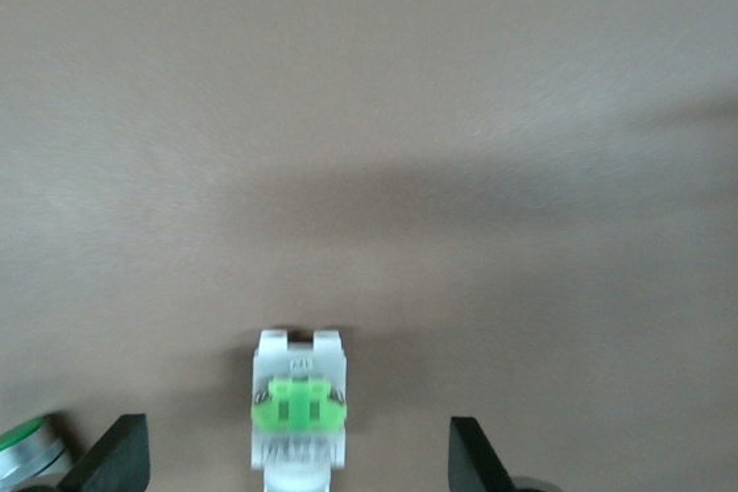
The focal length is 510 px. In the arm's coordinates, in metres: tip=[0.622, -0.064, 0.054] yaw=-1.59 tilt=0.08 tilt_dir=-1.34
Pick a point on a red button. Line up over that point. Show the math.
Red button: pixel (294, 421)
Going straight down, the gripper lands at: (298, 410)
Error right in the picture ≈ -0.002 m
Error up in the picture ≈ -0.004 m
Picture right, in the arm's axes = (cos(yaw), sin(yaw)) = (cos(-1.59), sin(-1.59)) = (-0.019, -1.000)
Picture up, in the arm's axes = (-sin(yaw), cos(yaw)) = (1.000, -0.019)
Move = error right × picture right + error up × picture up = -0.002 × (-0.019, -1.000) + (-0.004) × (1.000, -0.019) = (-0.004, 0.002) m
Goal = tip + move = (0.622, -0.064) + (-0.004, 0.002) = (0.618, -0.062) m
Distance to move = √((-0.004)² + 0.002²) = 0.004 m
Lined up before the move (within 0.02 m)? 0.004 < 0.02, so yes
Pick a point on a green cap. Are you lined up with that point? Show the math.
Green cap: pixel (11, 441)
Going straight down, the gripper lands at: (298, 410)
Error right in the picture ≈ -0.110 m
Error up in the picture ≈ -0.010 m
Picture right, in the arm's axes = (cos(yaw), sin(yaw)) = (cos(-1.59), sin(-1.59)) = (-0.019, -1.000)
Picture up, in the arm's axes = (-sin(yaw), cos(yaw)) = (1.000, -0.019)
Move = error right × picture right + error up × picture up = -0.110 × (-0.019, -1.000) + (-0.010) × (1.000, -0.019) = (-0.008, 0.110) m
Goal = tip + move = (0.622, -0.064) + (-0.008, 0.110) = (0.614, 0.046) m
Distance to move = √((-0.008)² + 0.110²) = 0.110 m
Lined up (within 0.02 m)? 0.110 ≥ 0.02, so no
